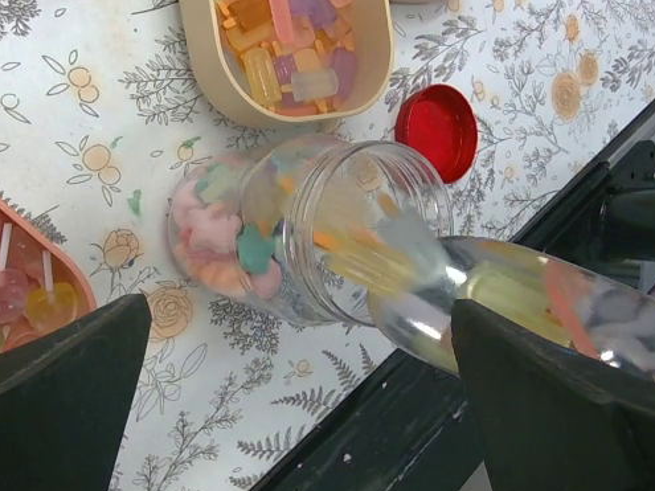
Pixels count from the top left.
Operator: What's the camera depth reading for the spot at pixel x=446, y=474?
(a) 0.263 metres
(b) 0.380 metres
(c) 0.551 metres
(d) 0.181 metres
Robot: (b)
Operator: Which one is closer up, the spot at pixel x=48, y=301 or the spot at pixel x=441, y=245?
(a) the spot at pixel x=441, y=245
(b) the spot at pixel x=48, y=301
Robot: (a)
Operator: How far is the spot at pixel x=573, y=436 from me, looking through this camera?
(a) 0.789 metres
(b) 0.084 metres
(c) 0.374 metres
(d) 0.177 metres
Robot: (b)
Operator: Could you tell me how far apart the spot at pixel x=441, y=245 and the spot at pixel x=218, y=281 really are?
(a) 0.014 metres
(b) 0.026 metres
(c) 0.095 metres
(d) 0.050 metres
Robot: (c)
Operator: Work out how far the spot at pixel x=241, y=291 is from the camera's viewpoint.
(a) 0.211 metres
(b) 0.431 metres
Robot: (a)
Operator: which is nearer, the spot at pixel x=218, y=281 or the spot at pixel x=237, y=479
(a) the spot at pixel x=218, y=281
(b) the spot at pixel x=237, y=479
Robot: (a)
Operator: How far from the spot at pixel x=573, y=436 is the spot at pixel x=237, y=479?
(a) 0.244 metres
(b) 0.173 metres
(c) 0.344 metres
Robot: (a)
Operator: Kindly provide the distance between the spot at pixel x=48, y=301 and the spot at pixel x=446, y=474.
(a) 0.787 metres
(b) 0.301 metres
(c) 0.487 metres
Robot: (b)
